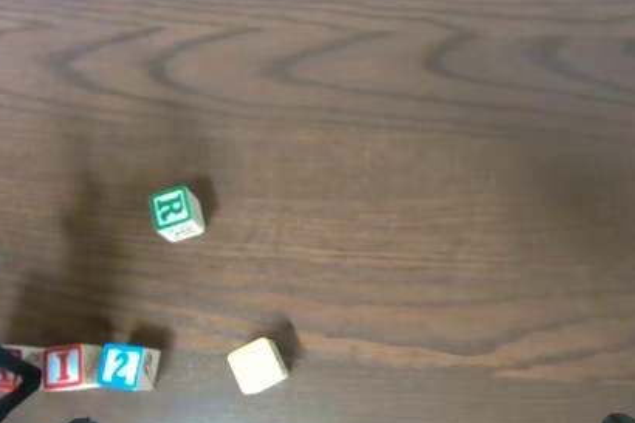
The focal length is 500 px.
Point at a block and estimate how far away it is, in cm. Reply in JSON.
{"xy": [256, 361], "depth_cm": 34.8}
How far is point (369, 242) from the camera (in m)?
0.395
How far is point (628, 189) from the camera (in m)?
0.392
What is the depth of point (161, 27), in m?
0.452
